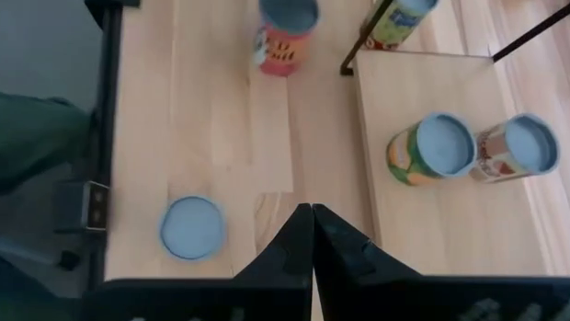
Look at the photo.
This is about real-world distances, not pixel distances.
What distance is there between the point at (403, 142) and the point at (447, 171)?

50mm

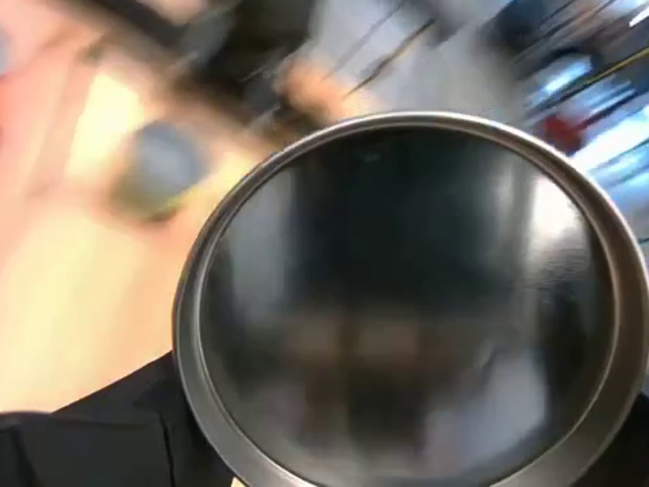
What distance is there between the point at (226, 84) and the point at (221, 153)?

100mm

